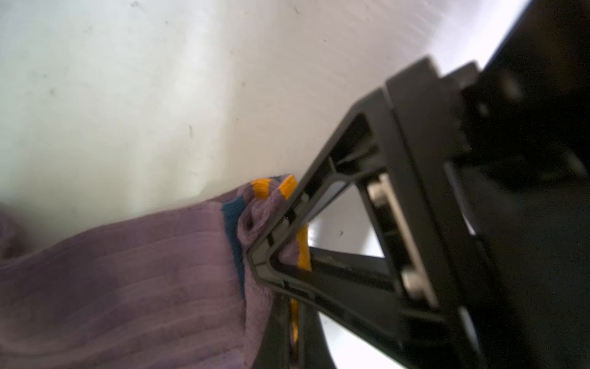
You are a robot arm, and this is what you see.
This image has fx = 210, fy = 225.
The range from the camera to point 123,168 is 8.8 cm.
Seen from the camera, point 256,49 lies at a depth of 9.3 cm.
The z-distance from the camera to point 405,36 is 10.9 cm.
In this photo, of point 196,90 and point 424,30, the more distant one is point 424,30.
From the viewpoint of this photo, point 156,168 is 9.1 cm away.
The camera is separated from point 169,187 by 9.4 cm.
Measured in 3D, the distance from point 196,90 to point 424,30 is 12.2 cm.
